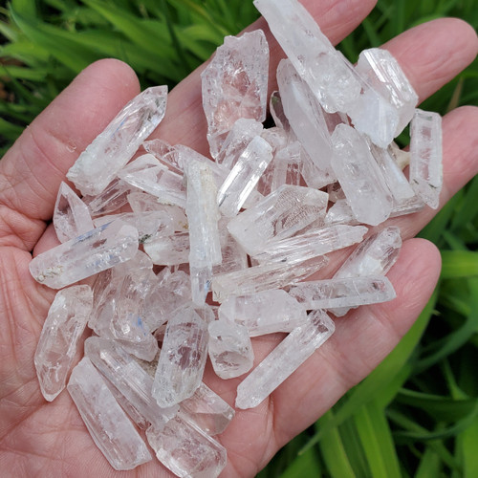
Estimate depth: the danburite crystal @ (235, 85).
25.0 cm.
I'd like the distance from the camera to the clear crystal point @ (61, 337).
23.2 cm.
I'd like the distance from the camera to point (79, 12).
29.1 cm.
